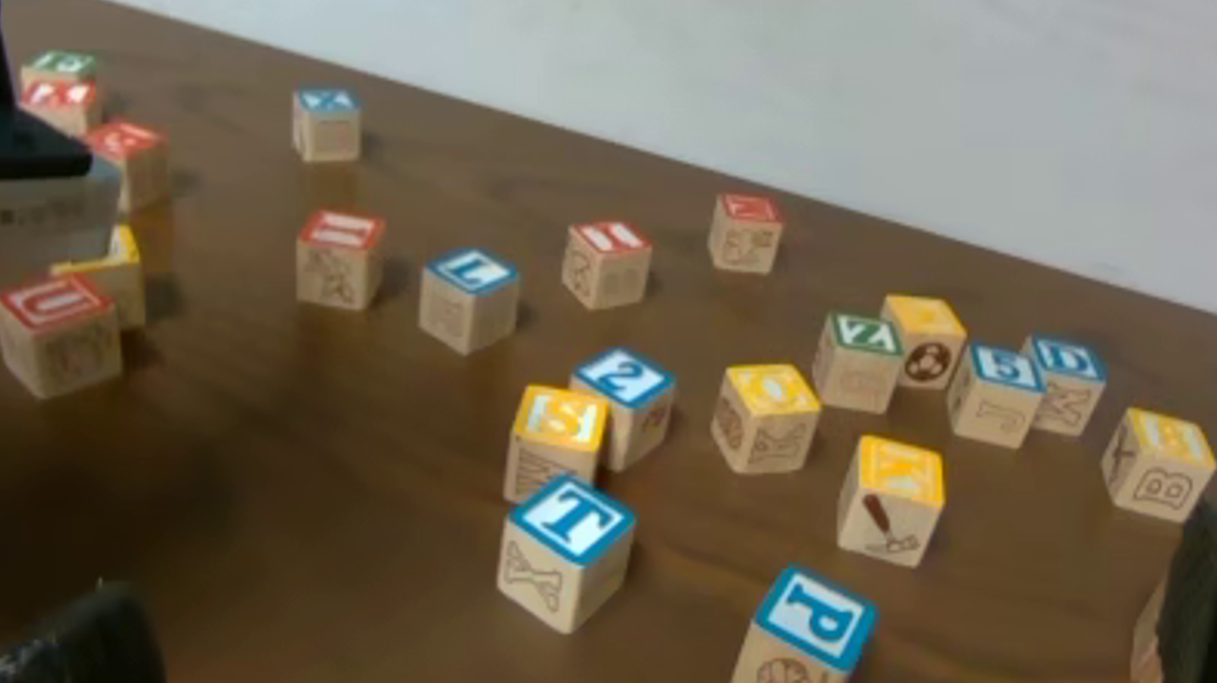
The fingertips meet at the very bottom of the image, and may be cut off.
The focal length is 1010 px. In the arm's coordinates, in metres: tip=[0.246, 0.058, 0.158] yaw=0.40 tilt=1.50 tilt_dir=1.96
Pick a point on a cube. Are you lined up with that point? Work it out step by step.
Cube: pixel (572, 526)
Spot straight below the gripper: below the image
Gap right in the image ≈ -0.006 m
Gap up in the image ≈ 0.166 m
Image right, in the arm's axes = (cos(yaw), sin(yaw)) = (cos(0.40), sin(0.40)) = (0.921, 0.389)
Image up, in the arm's axes = (-sin(yaw), cos(yaw)) = (-0.389, 0.921)
Move = gap right × image right + gap up × image up = -0.006 × (0.921, 0.389) + 0.166 × (-0.389, 0.921) = (-0.070, 0.151) m
New position = tip + move = (0.246, 0.058) + (-0.070, 0.151) = (0.176, 0.209) m
Length of the move = √((-0.070)² + 0.151²) = 0.166 m
Lined up (within 0.02 m)? 0.166 ≥ 0.02, so no
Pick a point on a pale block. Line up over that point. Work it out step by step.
Pale block: pixel (1162, 465)
Spot straight below the gripper: below the image
Gap right in the image ≈ 0.228 m
Gap up in the image ≈ 0.257 m
Image right, in the arm's axes = (cos(yaw), sin(yaw)) = (cos(0.40), sin(0.40)) = (0.921, 0.389)
Image up, in the arm's axes = (-sin(yaw), cos(yaw)) = (-0.389, 0.921)
Move = gap right × image right + gap up × image up = 0.228 × (0.921, 0.389) + 0.257 × (-0.389, 0.921) = (0.110, 0.325) m
New position = tip + move = (0.246, 0.058) + (0.110, 0.325) = (0.356, 0.383) m
Length of the move = √(0.110² + 0.325²) = 0.343 m
Lined up before the move (within 0.02 m)? 0.343 ≥ 0.02, so no
